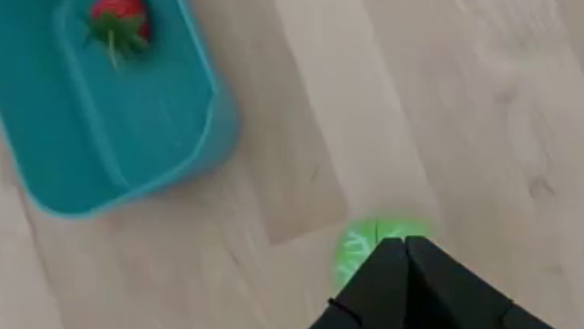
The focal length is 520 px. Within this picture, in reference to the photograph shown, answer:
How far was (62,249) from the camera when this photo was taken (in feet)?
1.127

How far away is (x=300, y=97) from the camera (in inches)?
12.04

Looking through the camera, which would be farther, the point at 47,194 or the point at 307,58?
the point at 307,58

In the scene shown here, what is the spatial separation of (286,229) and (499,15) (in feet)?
0.555

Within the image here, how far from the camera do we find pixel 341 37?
0.301m

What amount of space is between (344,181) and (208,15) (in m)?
0.131

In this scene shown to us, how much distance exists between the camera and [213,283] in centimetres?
31.3

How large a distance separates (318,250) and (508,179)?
0.112 meters

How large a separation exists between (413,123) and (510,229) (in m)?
0.078

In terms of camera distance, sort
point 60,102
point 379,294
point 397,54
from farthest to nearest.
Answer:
point 60,102 → point 397,54 → point 379,294

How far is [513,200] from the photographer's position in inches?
10.58

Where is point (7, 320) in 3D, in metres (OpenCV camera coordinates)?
(-0.179, 0.099, 0.352)

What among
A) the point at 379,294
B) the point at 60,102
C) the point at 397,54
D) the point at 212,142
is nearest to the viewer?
the point at 379,294

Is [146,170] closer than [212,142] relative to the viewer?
No

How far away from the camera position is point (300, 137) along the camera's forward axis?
0.998 ft

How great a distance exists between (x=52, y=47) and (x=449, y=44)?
23.4 centimetres

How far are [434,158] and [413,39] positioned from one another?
0.068 meters

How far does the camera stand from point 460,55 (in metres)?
0.282

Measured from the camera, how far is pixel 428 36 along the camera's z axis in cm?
28.7

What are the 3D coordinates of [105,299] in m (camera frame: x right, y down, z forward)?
(-0.113, 0.082, 0.333)

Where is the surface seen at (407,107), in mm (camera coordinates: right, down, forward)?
(65, -32, 288)

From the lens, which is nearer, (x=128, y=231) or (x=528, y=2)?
(x=528, y=2)

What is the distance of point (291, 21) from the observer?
1.018ft
